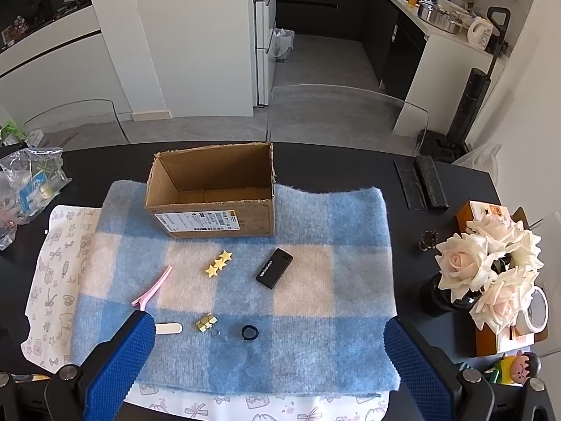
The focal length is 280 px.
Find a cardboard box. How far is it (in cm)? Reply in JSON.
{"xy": [208, 191], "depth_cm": 53.1}
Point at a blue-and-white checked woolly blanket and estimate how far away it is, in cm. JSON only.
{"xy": [320, 322], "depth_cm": 42.9}
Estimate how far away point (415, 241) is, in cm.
52.6
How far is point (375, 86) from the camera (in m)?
1.96
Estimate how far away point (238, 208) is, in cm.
39.8
